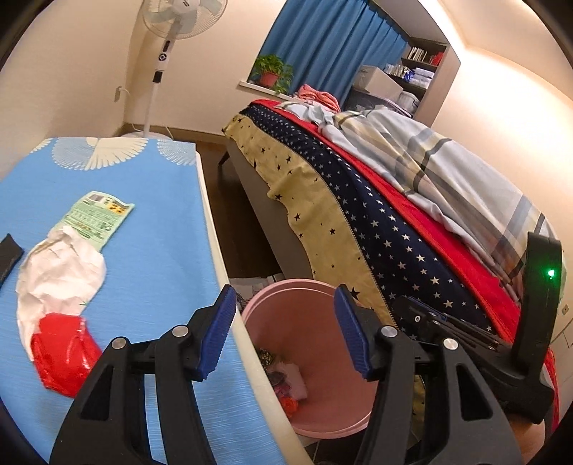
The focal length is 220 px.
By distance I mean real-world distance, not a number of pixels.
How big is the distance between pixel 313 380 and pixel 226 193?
88.7cm

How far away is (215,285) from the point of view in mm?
221

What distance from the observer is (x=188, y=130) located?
1.287 meters

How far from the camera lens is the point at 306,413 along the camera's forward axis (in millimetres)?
346

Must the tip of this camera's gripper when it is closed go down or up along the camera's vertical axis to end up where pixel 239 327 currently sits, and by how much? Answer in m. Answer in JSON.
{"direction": "down", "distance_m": 0.057}

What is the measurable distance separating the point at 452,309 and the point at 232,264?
0.642 m

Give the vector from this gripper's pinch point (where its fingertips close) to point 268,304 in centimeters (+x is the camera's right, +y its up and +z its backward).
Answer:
(-2.7, -7.1, -19.0)

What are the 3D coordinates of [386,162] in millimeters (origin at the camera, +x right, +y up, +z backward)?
(233, 167, -461)

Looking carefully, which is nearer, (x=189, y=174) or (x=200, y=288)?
(x=200, y=288)

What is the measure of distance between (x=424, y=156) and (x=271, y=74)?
60.75 inches

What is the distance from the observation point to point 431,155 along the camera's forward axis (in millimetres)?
387

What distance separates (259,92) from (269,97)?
0.293 feet

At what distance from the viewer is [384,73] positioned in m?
1.737

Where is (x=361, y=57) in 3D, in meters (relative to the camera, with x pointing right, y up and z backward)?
(0.839, 1.992, -1.796)

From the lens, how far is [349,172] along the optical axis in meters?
0.402

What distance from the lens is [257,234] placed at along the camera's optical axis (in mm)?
885

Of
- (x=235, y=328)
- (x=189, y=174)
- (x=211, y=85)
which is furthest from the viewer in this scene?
(x=211, y=85)

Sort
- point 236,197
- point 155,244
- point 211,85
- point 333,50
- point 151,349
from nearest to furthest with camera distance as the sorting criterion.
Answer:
point 151,349
point 155,244
point 236,197
point 211,85
point 333,50

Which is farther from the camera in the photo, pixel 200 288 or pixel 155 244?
pixel 155 244

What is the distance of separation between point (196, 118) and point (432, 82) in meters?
2.462

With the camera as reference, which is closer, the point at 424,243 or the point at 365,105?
the point at 424,243

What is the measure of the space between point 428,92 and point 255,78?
6.205 feet

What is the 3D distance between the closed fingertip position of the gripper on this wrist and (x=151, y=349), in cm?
8.4

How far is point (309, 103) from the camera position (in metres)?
1.526

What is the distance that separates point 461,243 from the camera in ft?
1.018

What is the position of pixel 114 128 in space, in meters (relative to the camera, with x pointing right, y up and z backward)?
(-0.991, 0.605, -0.865)

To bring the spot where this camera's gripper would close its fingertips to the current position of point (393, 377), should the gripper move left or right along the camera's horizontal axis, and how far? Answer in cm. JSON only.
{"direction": "right", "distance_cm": 3.2}
